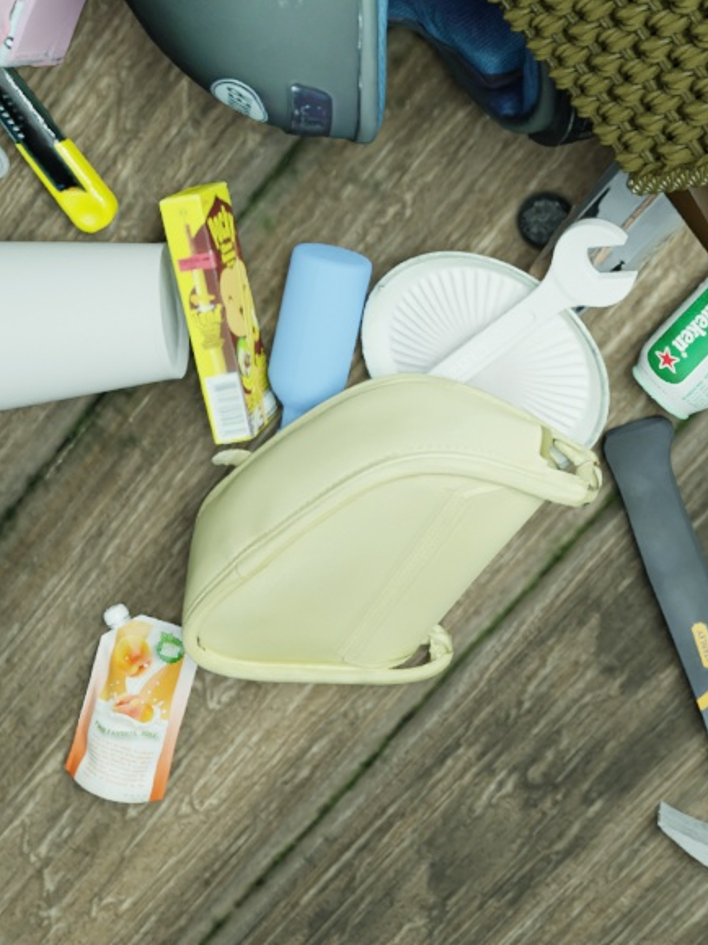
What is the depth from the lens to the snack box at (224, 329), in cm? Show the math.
Opposite edges: (191, 187), (249, 441)
True span parallel to the image plane ≈ 15.6 cm
Span in pixels = sqrt((249 - 191)^2 + (441 - 187)^2) = 261 px
Focal length ≈ 1500 px
Depth = focal length * true span / span in pixels = 1500 * 15.6 / 261 = 89.7 cm
